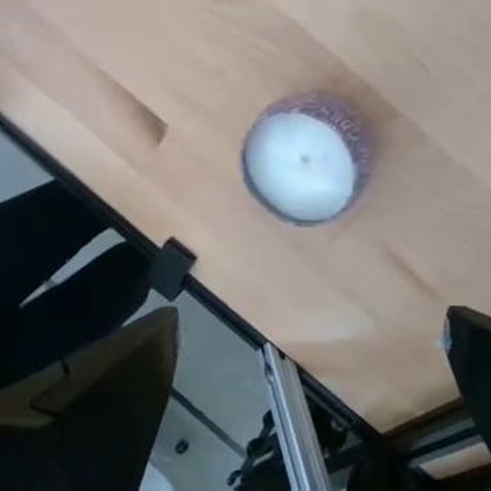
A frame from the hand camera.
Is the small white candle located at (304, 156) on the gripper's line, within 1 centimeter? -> no
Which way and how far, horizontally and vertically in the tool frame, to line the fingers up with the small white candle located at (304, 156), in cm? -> 0.6 centimeters right / 2.4 centimeters up
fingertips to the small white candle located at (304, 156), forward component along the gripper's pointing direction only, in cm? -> approx. 10.9 centimeters
